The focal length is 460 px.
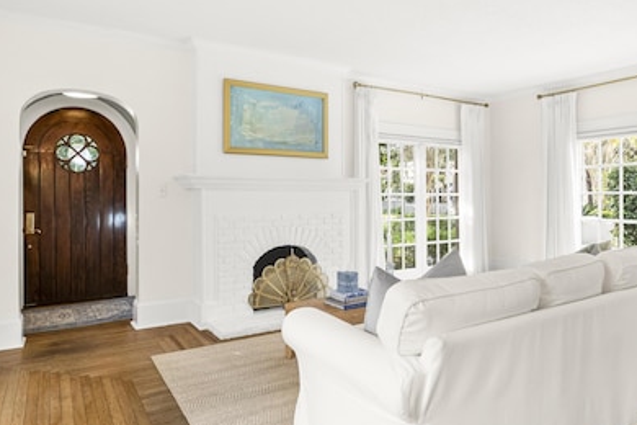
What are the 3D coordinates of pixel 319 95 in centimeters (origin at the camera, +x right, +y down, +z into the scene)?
(1, -126, 493)

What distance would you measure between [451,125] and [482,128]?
457 millimetres

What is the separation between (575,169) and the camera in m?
5.54

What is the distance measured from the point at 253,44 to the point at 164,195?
1639mm

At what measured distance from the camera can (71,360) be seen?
3423 mm

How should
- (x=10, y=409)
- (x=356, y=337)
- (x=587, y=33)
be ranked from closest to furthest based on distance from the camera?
(x=356, y=337) → (x=10, y=409) → (x=587, y=33)

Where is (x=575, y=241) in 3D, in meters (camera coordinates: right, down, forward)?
(3.08, 0.33, 5.56)

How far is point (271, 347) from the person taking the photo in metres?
3.64

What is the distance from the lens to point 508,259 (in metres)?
6.39

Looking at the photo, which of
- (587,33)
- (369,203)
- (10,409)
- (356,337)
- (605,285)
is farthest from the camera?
(369,203)

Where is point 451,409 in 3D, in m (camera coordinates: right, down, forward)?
(0.44, 0.65, 1.57)

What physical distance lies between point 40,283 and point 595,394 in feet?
17.1

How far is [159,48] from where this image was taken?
4.22m

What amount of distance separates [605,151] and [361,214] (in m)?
2.97

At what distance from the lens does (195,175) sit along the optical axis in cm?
418

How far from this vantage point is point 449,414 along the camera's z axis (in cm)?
157

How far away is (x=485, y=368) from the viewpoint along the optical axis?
1643 millimetres

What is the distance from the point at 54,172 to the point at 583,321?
5.18 metres

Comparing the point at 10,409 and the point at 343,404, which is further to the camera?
the point at 10,409

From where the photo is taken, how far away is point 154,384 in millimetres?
2997

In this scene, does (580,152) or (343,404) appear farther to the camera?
(580,152)

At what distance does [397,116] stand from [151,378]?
4125mm

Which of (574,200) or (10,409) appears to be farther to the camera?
(574,200)
